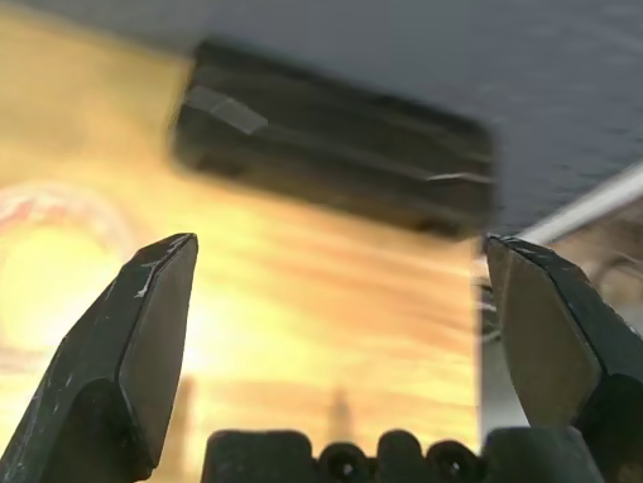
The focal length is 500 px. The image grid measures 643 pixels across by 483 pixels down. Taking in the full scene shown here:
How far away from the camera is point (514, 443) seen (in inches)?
2.51

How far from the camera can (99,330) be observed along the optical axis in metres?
0.084

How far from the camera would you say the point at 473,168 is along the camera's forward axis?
1.008ft

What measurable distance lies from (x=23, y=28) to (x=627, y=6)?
32.8 cm

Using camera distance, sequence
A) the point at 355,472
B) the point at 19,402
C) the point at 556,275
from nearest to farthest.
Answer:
the point at 355,472, the point at 556,275, the point at 19,402

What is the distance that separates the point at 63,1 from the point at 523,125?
0.939 ft

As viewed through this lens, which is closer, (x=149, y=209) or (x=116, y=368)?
(x=116, y=368)

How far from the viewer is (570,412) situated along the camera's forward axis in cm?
8.6

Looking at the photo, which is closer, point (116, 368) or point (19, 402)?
point (116, 368)

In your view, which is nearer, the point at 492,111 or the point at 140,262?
the point at 140,262

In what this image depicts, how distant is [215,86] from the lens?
27.2cm

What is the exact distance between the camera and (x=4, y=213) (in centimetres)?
24.1

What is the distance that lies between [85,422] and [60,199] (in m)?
0.212

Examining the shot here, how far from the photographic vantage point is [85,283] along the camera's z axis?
0.241 metres

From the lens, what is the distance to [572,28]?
0.255 metres

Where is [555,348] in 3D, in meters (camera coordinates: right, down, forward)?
(0.042, 0.019, 0.092)

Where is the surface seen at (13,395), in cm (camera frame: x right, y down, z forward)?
(-13.5, 6.7, 21.3)

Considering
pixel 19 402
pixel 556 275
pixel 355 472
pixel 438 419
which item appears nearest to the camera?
pixel 355 472

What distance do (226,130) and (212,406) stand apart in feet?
0.462

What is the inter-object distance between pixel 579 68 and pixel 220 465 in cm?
29.6

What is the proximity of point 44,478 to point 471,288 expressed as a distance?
28.3cm

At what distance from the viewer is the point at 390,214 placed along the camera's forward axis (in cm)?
29.3

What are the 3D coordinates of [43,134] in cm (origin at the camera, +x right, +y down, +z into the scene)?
(-15.2, -5.8, 26.3)
